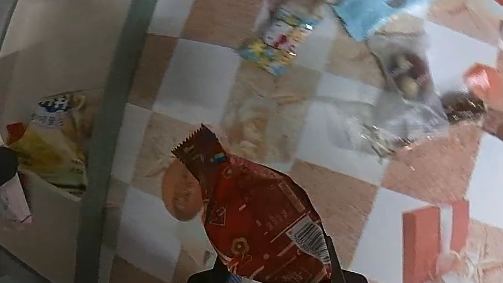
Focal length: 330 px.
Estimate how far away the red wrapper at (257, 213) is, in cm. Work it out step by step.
True size ≈ 3.1 cm
Opposite edges: (210, 241), (302, 189)
Size in pixels = √((302 − 210)² + (241 − 189)²) = 106 px
Distance from the camera = focal length × true size / size in pixels = 330 × 3.1 / 106 = 9.7 cm
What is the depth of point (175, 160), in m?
0.263
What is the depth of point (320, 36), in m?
0.244
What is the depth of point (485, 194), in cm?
20.9
